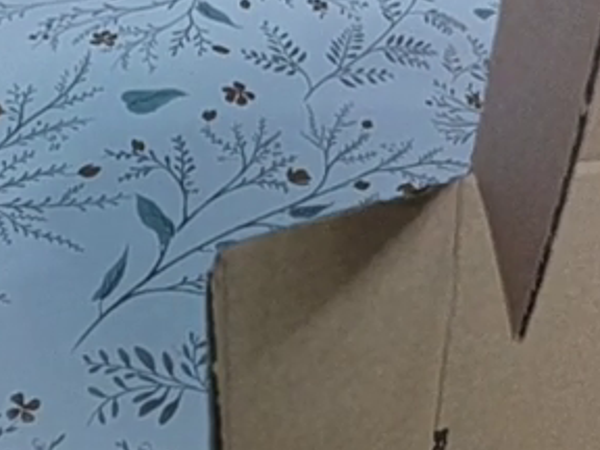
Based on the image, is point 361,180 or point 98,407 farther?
point 361,180

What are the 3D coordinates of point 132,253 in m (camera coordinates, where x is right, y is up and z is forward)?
(-0.069, -0.011, 0.288)

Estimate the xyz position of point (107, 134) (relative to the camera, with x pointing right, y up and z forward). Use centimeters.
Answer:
(-9.0, 4.4, 32.5)

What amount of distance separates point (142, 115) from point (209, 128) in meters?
0.03

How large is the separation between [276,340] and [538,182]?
49mm

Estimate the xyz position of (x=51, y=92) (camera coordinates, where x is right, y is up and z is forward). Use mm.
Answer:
(-122, 67, 334)

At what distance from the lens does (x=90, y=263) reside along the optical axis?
0.920 feet

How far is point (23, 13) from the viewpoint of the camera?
14.52 inches

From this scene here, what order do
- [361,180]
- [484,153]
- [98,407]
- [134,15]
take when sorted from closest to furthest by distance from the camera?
[484,153], [98,407], [361,180], [134,15]

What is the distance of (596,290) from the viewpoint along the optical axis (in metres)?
0.16

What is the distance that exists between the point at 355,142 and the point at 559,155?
0.26 m

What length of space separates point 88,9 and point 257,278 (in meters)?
0.32

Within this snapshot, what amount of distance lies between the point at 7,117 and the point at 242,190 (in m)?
0.12

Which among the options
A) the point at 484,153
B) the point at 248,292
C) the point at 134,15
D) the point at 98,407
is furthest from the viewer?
the point at 134,15

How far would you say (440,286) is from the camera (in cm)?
13.6

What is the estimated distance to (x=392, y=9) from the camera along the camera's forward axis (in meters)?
0.45

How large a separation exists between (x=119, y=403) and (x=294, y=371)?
15.0 cm

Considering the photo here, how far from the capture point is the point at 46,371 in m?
0.25

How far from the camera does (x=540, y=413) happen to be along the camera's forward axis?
0.17m

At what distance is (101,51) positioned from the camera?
1.185ft

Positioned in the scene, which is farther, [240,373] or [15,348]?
[15,348]

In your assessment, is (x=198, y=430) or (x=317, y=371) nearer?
(x=317, y=371)

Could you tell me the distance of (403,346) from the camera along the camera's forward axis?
0.442 feet
